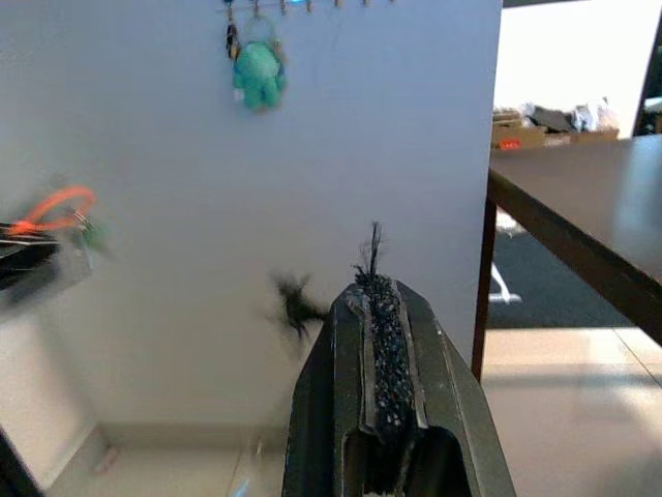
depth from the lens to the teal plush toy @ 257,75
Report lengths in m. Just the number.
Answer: 0.630
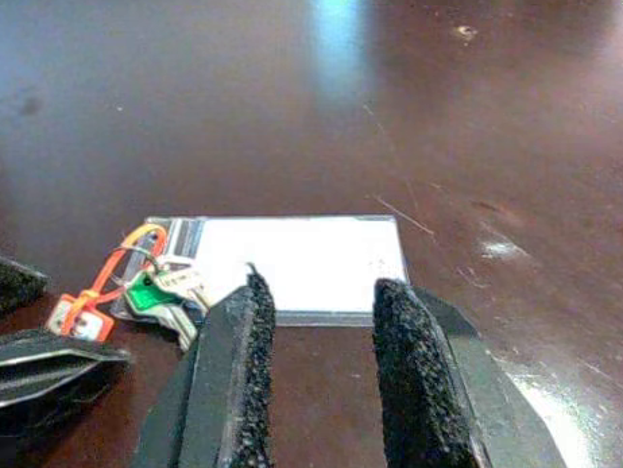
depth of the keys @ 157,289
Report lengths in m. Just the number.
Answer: 0.191
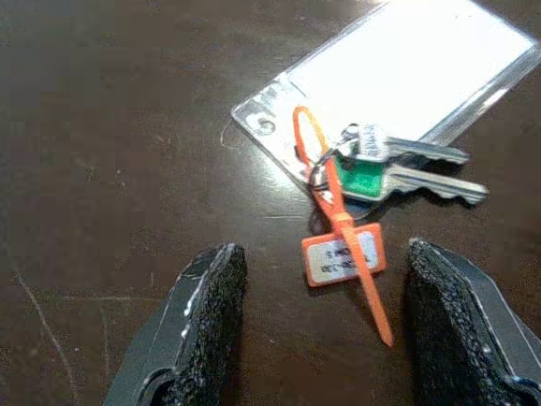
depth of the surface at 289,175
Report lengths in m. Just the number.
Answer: 0.125
